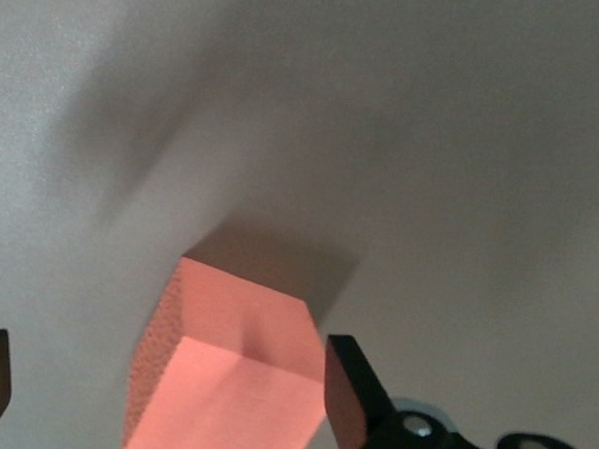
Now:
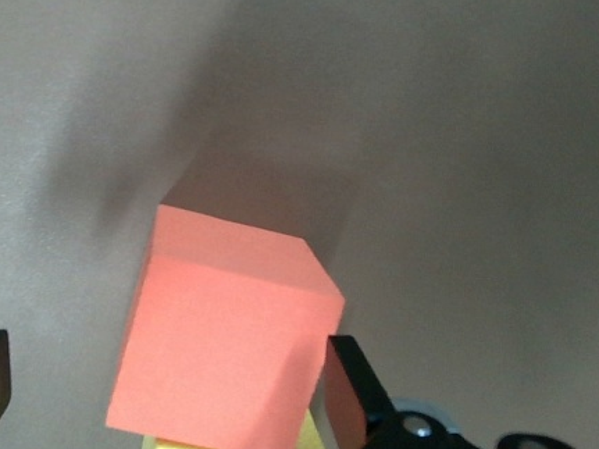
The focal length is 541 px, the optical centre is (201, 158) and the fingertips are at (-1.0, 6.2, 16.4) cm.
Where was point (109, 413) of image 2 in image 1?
out of view
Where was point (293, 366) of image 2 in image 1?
[289, 440]
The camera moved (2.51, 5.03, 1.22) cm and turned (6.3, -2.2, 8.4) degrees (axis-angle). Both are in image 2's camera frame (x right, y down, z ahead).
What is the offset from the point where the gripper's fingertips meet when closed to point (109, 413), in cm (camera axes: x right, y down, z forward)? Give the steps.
In image 1: out of view, so can't triangulate
Estimated depth ≈ 16.9 cm
Right of the camera = (x - centre x) × depth / focal length = (109 - 201) × 16.9 / 541 = -2.9 cm
Down from the camera = (y - centre y) × depth / focal length = (413 - 158) × 16.9 / 541 = 8.0 cm
Offset = (right, down, depth) - fingertips = (-2.9, 8.0, 16.9) - (-1.0, 6.2, 16.4) = (-1.9, 1.8, 0.5) cm
Between the fingers? no
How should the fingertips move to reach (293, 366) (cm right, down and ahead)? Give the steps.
In image 1: (289, 440)
Lens distortion: small
Corrected for the turn = (289, 440) rotated by (-6.3, 2.2, -8.4) degrees = (365, 504)
Parallax in y = 504 - 366 = 138 px
Pixels from centre = 504 - 158 = 346 px
Depth = (focal length × move down - pixels from centre × move ahead) / parallax = (541 × 5.03 - 346 × 1.22) / 138 = (2721.23 - 422.12) / 138 = 2299.11 / 138 = 16.7 cm
Right of the camera = (x - centre x) × depth / focal length = (293 - 201) × 16.7 / 541 = 2.8 cm
Down from the camera = (y - centre y) × depth / focal length = (366 - 158) × 16.7 / 541 = 6.4 cm
Offset = (right, down, depth) - fingertips = (2.8, 6.4, 16.7) - (-1.0, 6.2, 16.4) = (3.8, 0.2, 0.3) cm
Between the fingers? maybe
